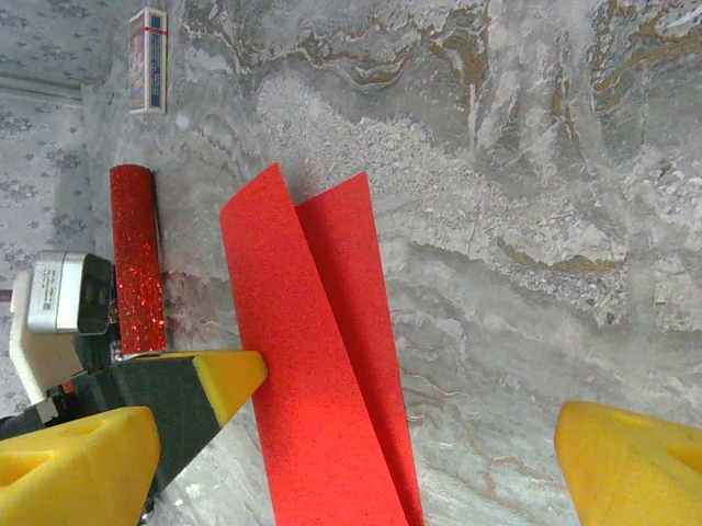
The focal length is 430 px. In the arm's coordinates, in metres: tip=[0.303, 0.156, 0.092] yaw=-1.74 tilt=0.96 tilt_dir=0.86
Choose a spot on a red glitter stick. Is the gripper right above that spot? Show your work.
Red glitter stick: at (133, 196)
Where the gripper would land: (535, 366)
Offset right in the picture ≈ -0.385 m
Offset up in the picture ≈ 0.103 m
Picture right, in the arm's axes = (cos(yaw), sin(yaw)) = (cos(-1.74), sin(-1.74)) = (-0.168, -0.986)
Picture up, in the arm's axes = (-sin(yaw), cos(yaw)) = (0.986, -0.168)
Move = offset right × picture right + offset up × picture up = -0.385 × (-0.168, -0.986) + 0.103 × (0.986, -0.168) = (0.166, 0.362) m
Goal = tip + move = (0.303, 0.156) + (0.166, 0.362) = (0.469, 0.518) m
Distance to move = √(0.166² + 0.362²) = 0.398 m
Lined up (within 0.02 m)? 0.398 ≥ 0.02, so no
